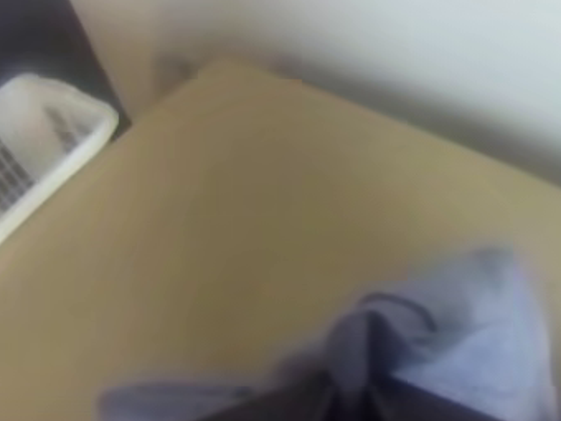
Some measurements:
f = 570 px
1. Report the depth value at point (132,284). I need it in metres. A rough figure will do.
0.49 metres
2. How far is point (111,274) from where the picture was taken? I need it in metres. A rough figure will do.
0.50 metres
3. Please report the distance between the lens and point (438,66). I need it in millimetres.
607 millimetres
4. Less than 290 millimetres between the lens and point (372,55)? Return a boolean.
false
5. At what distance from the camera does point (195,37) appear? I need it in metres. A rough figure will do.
1.00 metres
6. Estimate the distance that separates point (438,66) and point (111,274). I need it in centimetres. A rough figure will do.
41 centimetres
